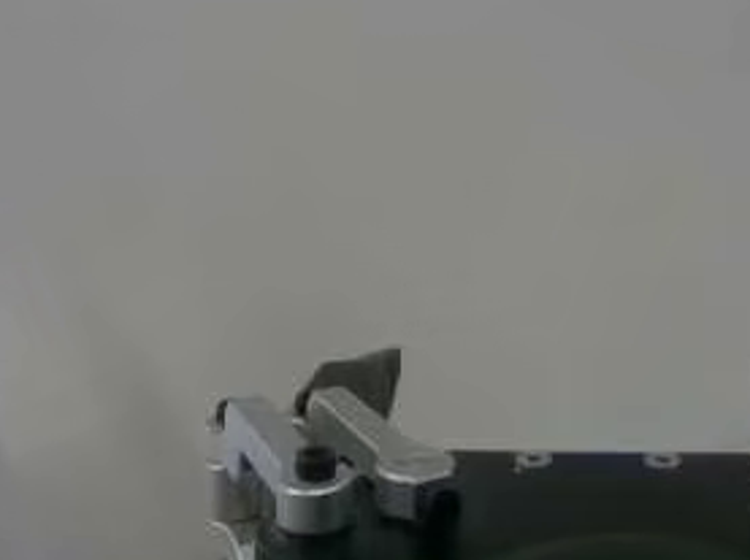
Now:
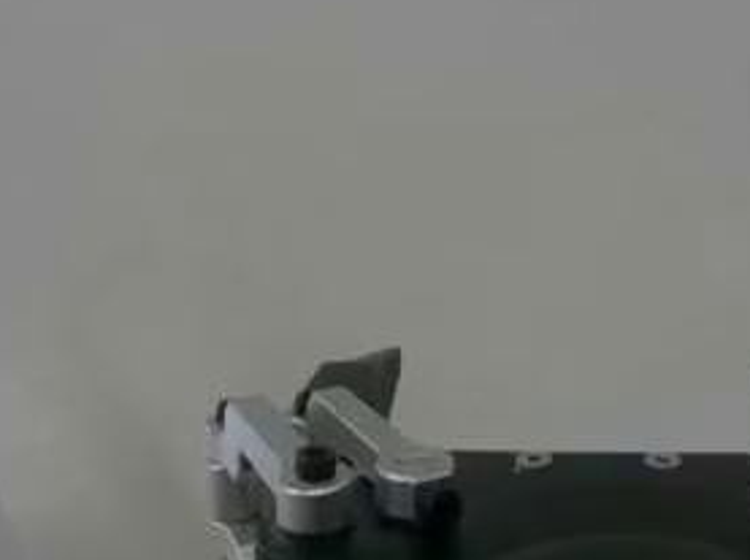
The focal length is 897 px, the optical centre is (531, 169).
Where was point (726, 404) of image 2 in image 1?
[725, 362]
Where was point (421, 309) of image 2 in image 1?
[420, 257]
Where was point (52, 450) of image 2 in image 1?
[48, 387]
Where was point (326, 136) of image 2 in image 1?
[329, 80]
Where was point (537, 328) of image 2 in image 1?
[537, 280]
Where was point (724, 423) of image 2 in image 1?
[721, 381]
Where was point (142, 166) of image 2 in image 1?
[143, 104]
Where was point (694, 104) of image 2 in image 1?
[703, 58]
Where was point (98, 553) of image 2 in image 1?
[92, 491]
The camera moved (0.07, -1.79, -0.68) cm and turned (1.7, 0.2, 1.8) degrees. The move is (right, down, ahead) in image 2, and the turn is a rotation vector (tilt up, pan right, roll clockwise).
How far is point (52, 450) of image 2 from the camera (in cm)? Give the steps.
Same point in image 1: (48, 387)
Lens distortion: small
Without the rotation = (48, 387) rotated by (-1.7, -0.2, -1.8) degrees = (48, 431)
Shift in y = 431 - 450 = -19 px
Pixels from centre = 431 - 169 = 262 px
Depth = (focal length * move down - pixels from centre * move ahead) / shift = (897 * (-1.79) - 262 * (-0.68)) / (-19) = (-1605.63 - (-178.16)) / (-19) = -1427.47 / (-19) = 75.1 cm
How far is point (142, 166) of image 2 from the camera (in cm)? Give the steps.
Same point in image 1: (143, 104)
Lens distortion: small
Without the rotation = (143, 104) rotated by (-1.7, -0.2, -1.8) degrees = (138, 143)
Shift in y = 143 - 166 = -23 px
Pixels from centre = 143 - 169 = -26 px
Depth = (focal length * move down - pixels from centre * move ahead) / shift = (897 * (-1.79) - (-26) * (-0.68)) / (-23) = (-1605.63 - 17.68) / (-23) = -1623.31 / (-23) = 70.6 cm
